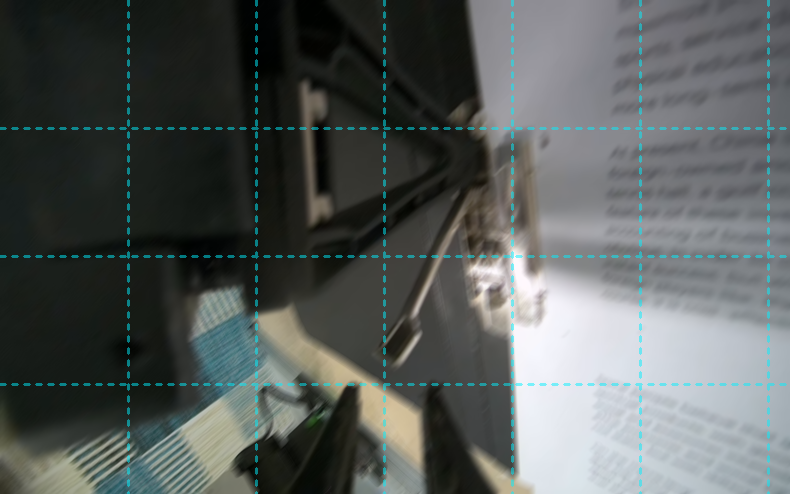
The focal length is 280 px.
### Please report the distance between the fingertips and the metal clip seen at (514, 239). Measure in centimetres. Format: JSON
{"estimate_cm": 7.6}

